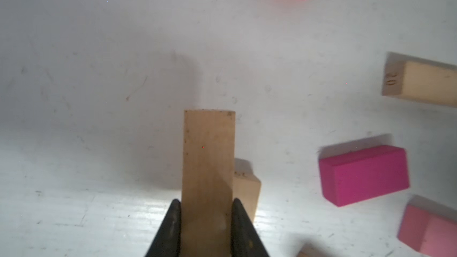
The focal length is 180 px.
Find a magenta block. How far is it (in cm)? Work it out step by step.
Location: (367, 173)
Edges: (321, 184), (407, 165)
Apparent span = sqrt((407 - 321)^2 + (184 - 165)^2) = 88 px
Physical span ≈ 6.2 cm
Depth = focal length * physical span / apparent span = 180 * 6.2 / 88 = 12.7 cm
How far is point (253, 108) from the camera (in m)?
0.13
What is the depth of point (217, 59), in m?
0.13
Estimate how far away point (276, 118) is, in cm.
13.4
